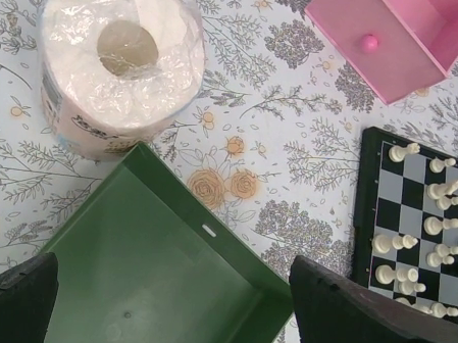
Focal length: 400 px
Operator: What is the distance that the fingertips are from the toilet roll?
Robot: I'd put it at 17.4 centimeters.
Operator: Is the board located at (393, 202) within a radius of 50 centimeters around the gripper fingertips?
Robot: Yes.
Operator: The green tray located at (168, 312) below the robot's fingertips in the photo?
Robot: Yes.
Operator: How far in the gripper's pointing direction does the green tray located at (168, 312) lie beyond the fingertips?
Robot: Roughly 7.7 centimeters.
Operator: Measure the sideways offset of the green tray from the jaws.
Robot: 0.5 centimeters to the left, roughly.
